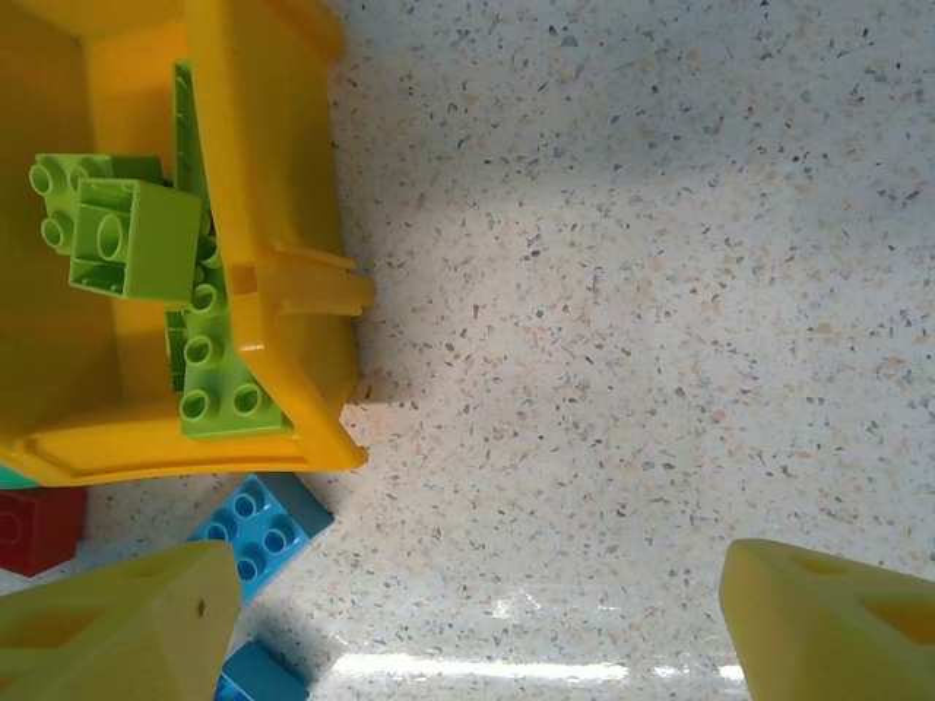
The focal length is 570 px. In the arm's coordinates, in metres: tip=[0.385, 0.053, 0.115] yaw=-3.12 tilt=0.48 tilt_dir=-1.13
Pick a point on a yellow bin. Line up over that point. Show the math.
Yellow bin: at (278, 294)
Spot straight below the gripper: (540, 450)
Gap right in the picture ~ -0.055 m
Gap up in the picture ~ 0.049 m
Picture right, in the arm's axes = (cos(yaw), sin(yaw)) = (cos(-3.12), sin(-3.12)) = (-1.000, -0.022)
Picture up, in the arm's axes = (-sin(yaw), cos(yaw)) = (0.022, -1.000)
Move = gap right * picture right + gap up * picture up = -0.055 * (-1.000, -0.022) + 0.049 * (0.022, -1.000) = (0.056, -0.048) m
New position = tip + move = (0.385, 0.053) + (0.056, -0.048) = (0.441, 0.005) m
Distance to move = sqrt(0.056**2 + (-0.048)**2) = 0.074 m
Lined up already (within 0.02 m)? 0.074 >= 0.02, so no
